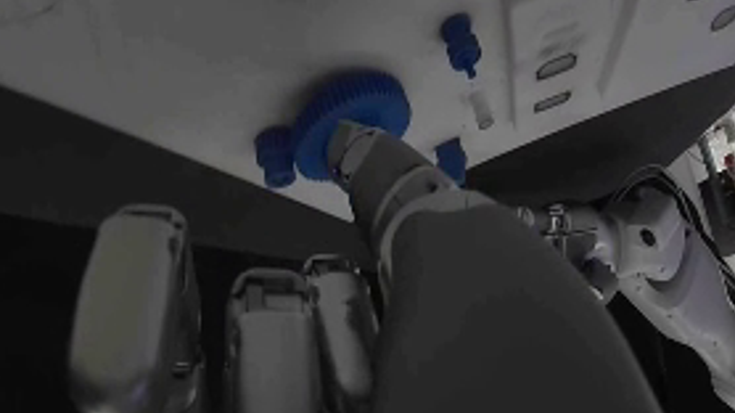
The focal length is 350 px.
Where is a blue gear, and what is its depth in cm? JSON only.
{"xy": [360, 96], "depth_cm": 14.7}
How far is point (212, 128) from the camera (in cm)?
14.8
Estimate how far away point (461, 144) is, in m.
0.252
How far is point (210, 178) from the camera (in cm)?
18.8
